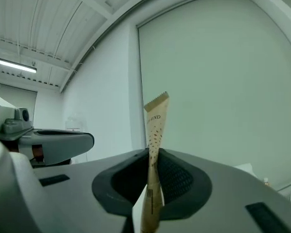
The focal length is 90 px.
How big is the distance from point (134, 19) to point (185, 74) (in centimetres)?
110.6

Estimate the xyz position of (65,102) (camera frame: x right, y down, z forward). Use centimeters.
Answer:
(-233.3, -31.6, 231.9)

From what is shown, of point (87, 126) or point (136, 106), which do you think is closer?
point (136, 106)

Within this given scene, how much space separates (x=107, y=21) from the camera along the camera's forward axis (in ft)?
3.01

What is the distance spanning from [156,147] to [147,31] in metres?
1.33

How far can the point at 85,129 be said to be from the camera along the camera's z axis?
48.16 inches

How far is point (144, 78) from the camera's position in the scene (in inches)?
33.91

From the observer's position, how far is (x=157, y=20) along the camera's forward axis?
0.80 metres

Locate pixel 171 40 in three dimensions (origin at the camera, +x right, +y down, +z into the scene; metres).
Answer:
(0.241, -0.722, 0.699)

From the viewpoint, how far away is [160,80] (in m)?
0.76

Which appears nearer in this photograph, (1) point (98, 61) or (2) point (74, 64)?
(1) point (98, 61)

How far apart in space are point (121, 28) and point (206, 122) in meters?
1.49

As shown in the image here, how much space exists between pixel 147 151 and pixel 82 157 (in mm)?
1449

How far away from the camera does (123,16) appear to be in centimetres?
93.9

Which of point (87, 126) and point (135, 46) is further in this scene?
point (87, 126)

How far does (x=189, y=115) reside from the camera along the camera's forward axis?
2.008ft

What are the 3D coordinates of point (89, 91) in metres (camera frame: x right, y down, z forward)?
(-0.815, -0.337, 1.235)

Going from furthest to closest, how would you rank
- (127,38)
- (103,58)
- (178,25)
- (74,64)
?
(74,64) → (103,58) → (127,38) → (178,25)

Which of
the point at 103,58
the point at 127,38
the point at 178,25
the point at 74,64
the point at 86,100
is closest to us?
the point at 178,25

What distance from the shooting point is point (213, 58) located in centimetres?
50.1

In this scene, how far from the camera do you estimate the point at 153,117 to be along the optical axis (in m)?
0.12

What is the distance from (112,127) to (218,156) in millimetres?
861

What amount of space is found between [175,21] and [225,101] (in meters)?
0.95
